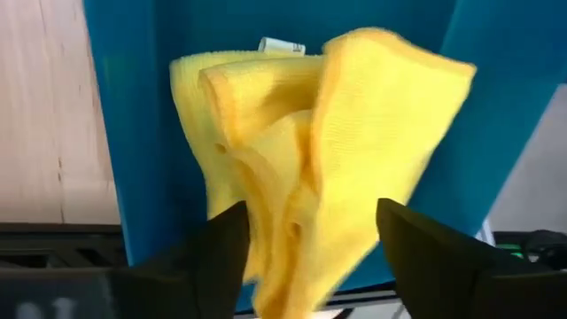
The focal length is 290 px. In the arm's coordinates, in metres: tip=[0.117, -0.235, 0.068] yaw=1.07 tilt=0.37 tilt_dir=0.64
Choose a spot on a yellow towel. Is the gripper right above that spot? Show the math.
Yellow towel: at (310, 151)
Spot straight below the gripper: (310, 208)
Error right in the picture ~ 0.003 m
Error up in the picture ~ 0.021 m
Picture right, in the arm's axes = (cos(yaw), sin(yaw)) = (cos(1.07), sin(1.07)) = (0.480, 0.877)
Picture up, in the arm's axes = (-sin(yaw), cos(yaw)) = (-0.877, 0.480)
Move = error right * picture right + error up * picture up = 0.003 * (0.480, 0.877) + 0.021 * (-0.877, 0.480) = (-0.017, 0.013) m
Target = tip + move = (0.117, -0.235) + (-0.017, 0.013) = (0.100, -0.222) m
Length of the move = sqrt((-0.017)**2 + 0.013**2) = 0.021 m
Lined up (within 0.02 m)? 0.021 >= 0.02, so no
